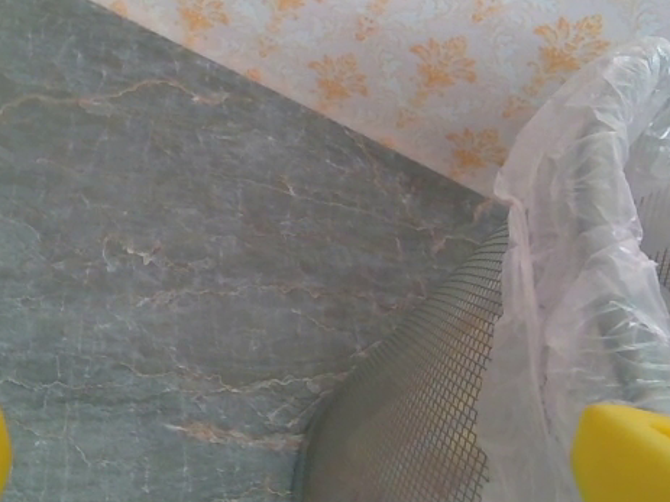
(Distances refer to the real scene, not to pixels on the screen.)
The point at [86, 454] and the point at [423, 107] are 0.38 meters apart.
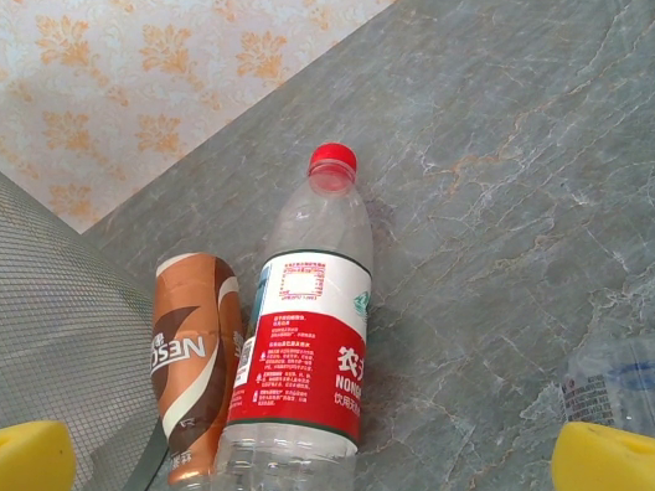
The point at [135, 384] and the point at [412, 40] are 0.36 meters apart.
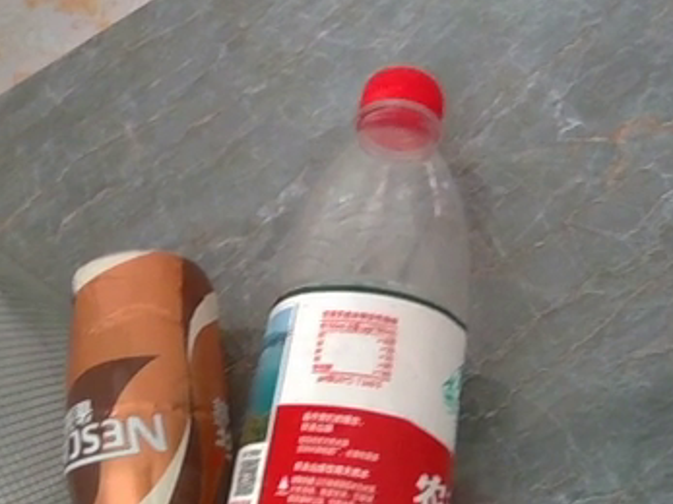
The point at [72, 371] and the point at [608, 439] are 0.17 meters apart.
